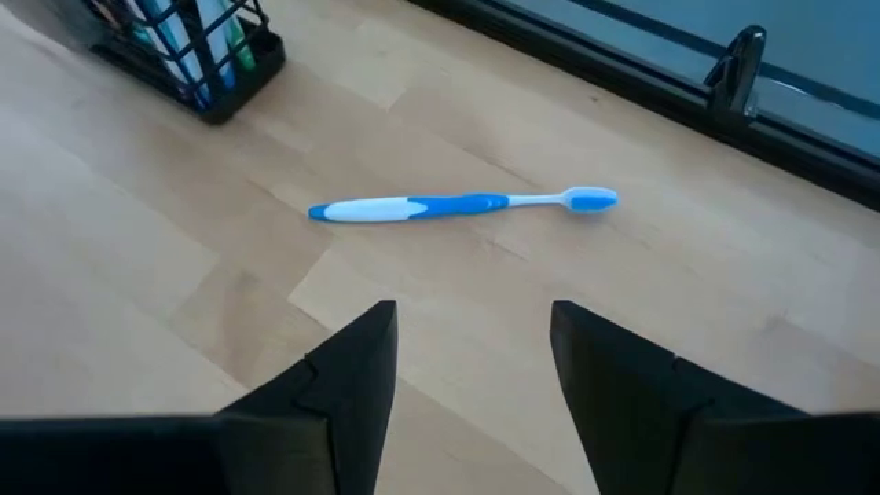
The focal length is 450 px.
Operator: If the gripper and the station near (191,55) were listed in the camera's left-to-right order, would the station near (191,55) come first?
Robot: yes
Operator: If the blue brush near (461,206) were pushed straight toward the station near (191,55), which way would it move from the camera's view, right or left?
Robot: left
